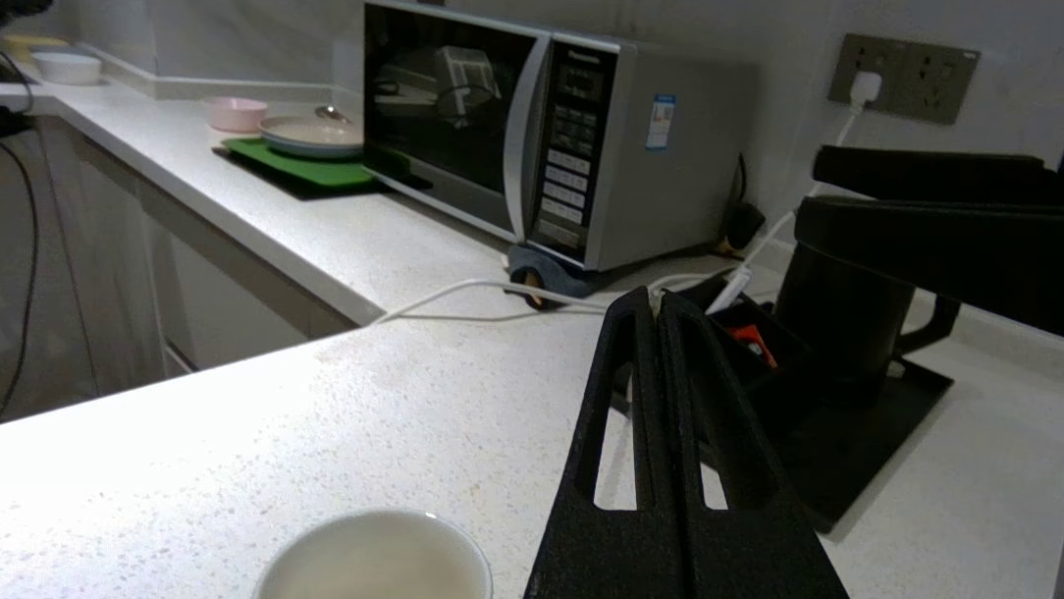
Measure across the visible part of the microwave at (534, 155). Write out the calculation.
Real size: about 54.5 cm
Endpoints: (364, 125), (722, 189)
Size in pixels = sqrt((722 - 364)^2 + (189 - 125)^2) = 364 px
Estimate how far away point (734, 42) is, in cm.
94.2
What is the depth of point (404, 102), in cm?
89.9
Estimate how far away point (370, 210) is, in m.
0.93
